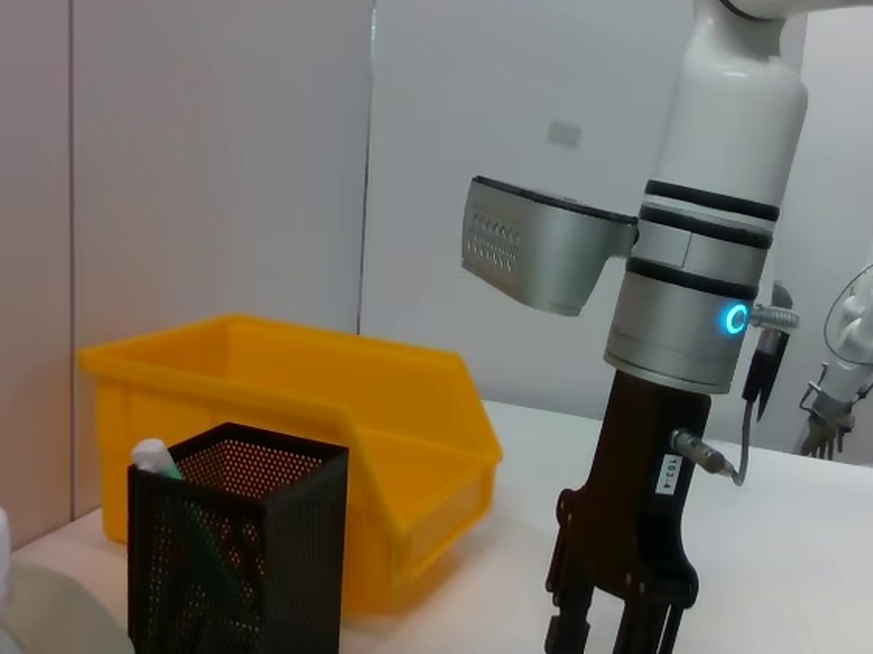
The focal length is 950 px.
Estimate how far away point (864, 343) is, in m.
1.886
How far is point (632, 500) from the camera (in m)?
0.325
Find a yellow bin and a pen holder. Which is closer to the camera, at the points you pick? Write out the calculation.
Yellow bin: pixel (388, 400), depth ≈ 61.9 cm
Pen holder: pixel (237, 544), depth ≈ 39.9 cm
Compare the depths: 39.9 < 61.9
Closer: pen holder
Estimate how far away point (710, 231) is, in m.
0.309
